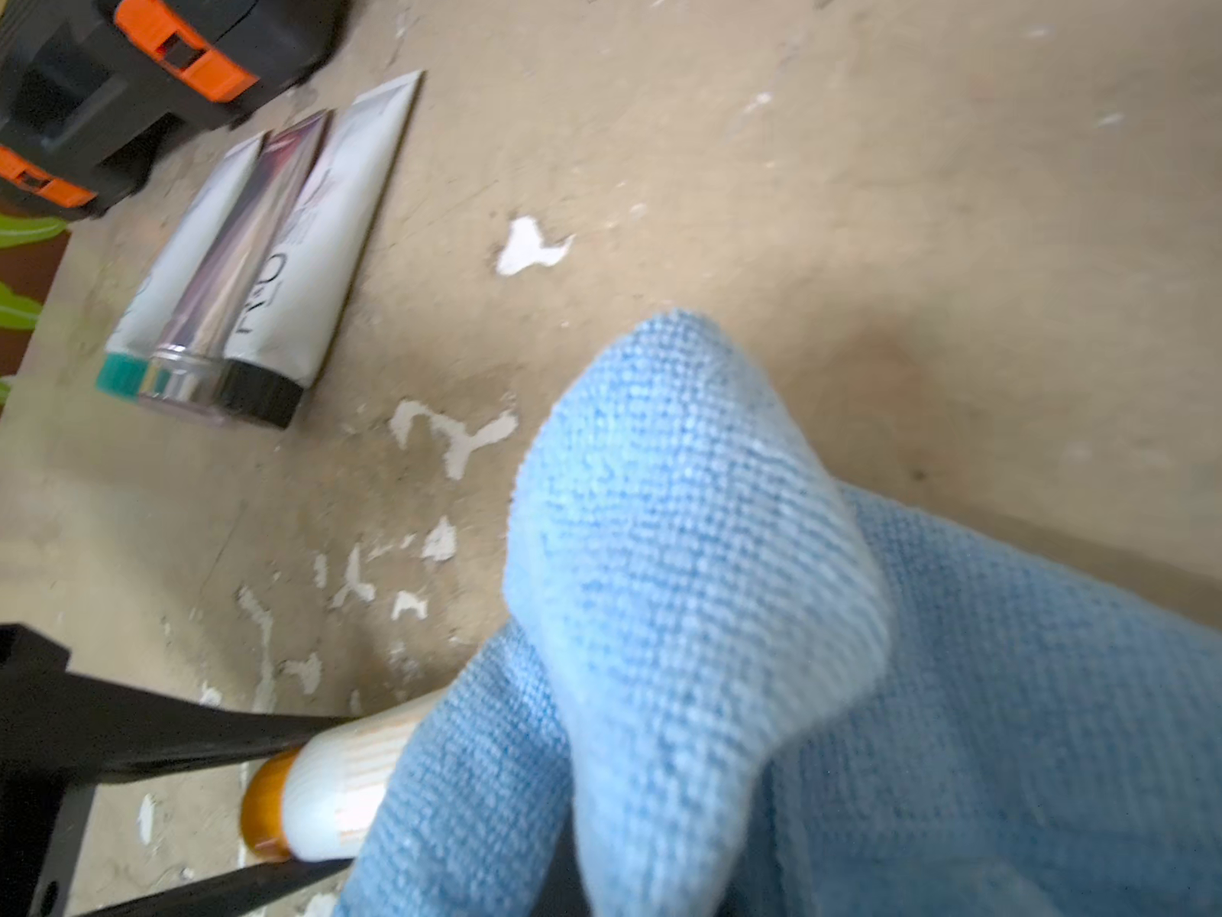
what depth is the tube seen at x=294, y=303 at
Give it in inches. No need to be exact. 8
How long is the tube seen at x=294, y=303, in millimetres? 160
